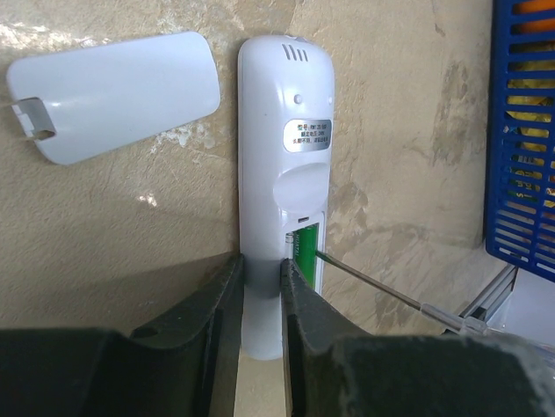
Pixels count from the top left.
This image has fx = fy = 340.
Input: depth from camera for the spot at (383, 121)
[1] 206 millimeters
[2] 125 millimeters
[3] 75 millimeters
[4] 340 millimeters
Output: [1]
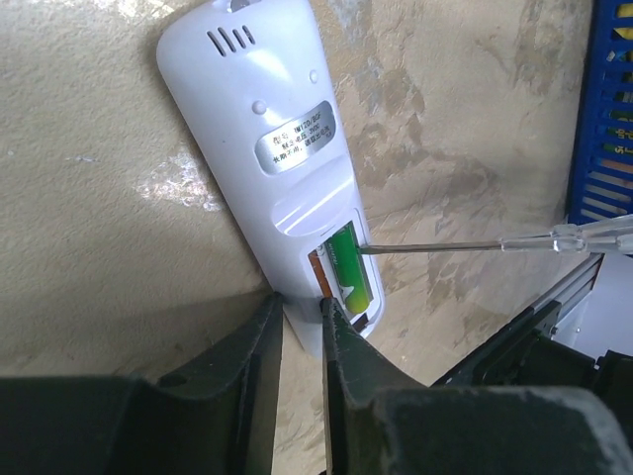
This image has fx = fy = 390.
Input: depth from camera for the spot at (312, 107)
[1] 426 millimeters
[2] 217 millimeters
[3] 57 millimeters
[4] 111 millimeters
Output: [4]
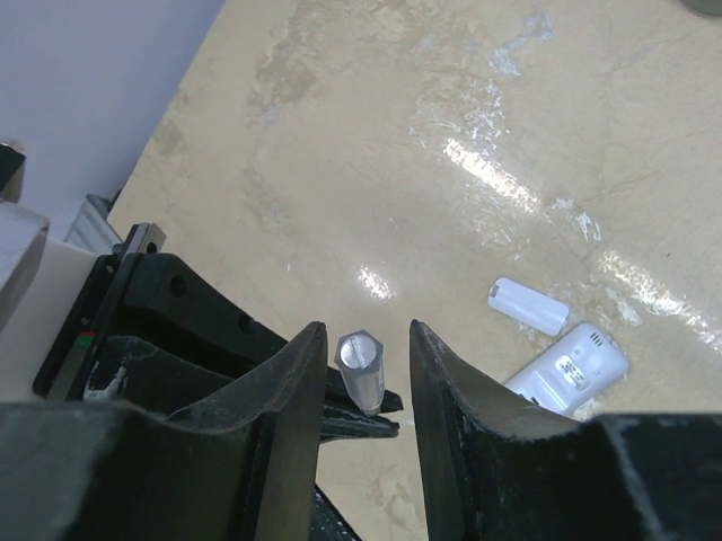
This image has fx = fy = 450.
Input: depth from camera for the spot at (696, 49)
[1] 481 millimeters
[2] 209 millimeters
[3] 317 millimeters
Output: [3]
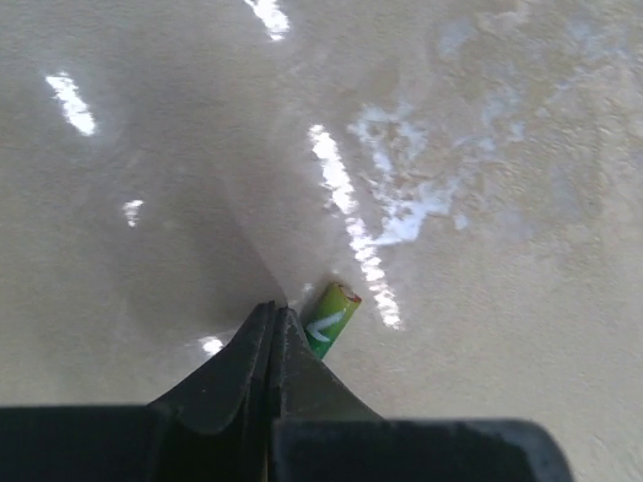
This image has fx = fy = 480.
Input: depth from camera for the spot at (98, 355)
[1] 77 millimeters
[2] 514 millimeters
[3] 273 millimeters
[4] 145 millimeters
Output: [4]
